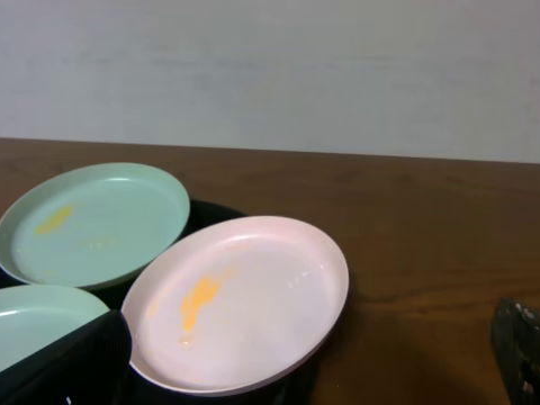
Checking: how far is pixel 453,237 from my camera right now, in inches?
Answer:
15.5 inches
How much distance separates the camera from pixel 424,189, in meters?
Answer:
0.489 meters
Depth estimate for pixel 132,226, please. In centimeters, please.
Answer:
40.8 centimeters
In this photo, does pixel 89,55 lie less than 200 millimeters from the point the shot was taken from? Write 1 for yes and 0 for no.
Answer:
0
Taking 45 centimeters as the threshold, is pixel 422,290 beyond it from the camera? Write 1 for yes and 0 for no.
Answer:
0
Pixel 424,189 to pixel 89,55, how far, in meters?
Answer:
0.546 meters
